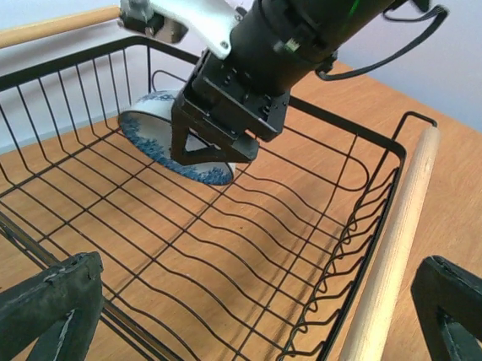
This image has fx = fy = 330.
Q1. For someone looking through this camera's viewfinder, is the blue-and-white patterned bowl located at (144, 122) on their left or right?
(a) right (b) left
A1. b

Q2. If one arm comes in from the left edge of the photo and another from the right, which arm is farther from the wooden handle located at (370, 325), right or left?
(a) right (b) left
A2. b

